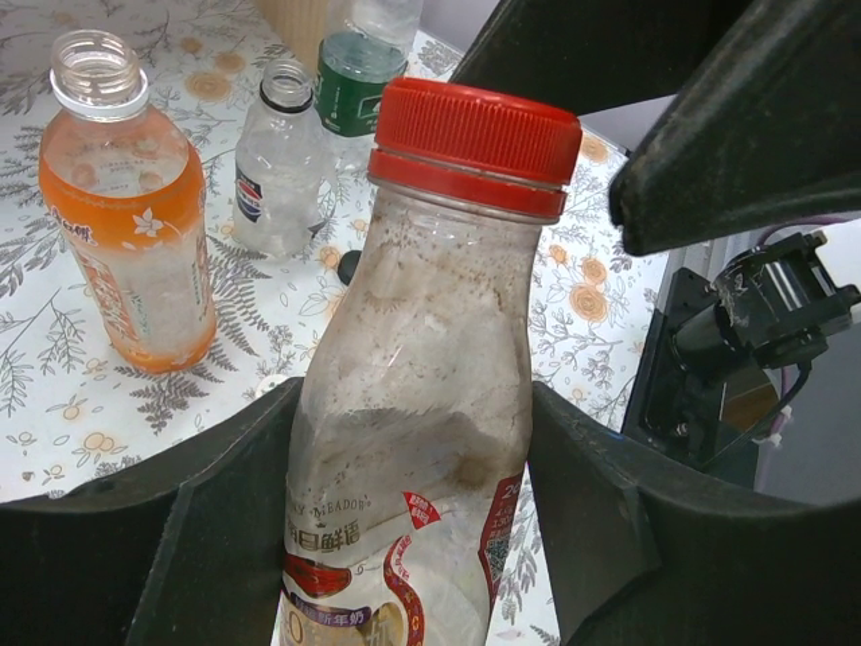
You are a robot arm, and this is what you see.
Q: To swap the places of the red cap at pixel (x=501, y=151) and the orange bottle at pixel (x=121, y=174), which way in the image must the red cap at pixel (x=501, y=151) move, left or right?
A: left
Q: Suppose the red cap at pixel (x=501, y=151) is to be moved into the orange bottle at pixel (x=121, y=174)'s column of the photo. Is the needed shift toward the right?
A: no
